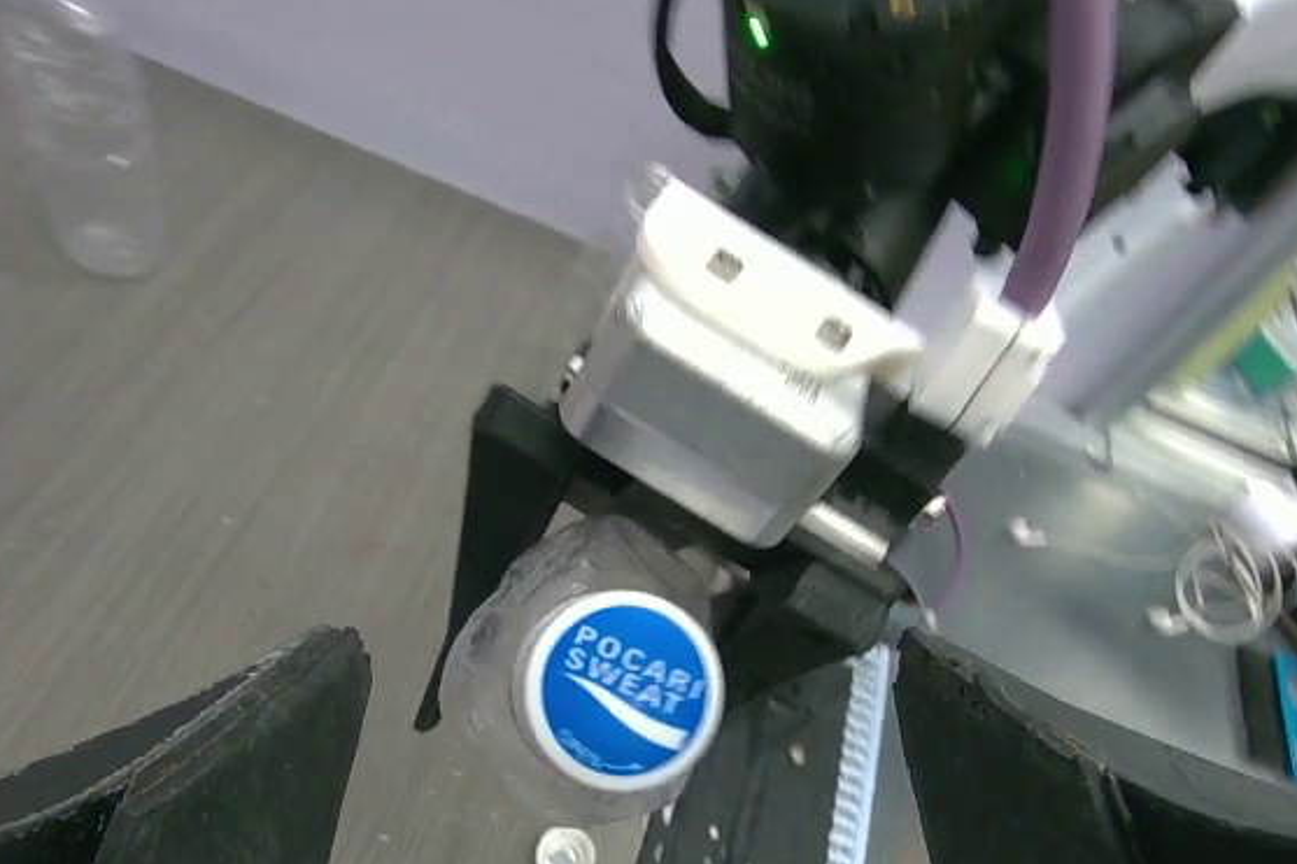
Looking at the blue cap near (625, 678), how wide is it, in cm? Roughly 2.9 cm.
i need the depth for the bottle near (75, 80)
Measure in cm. Roughly 50.4 cm.
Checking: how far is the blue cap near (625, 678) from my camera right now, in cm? Roughly 13.3 cm.
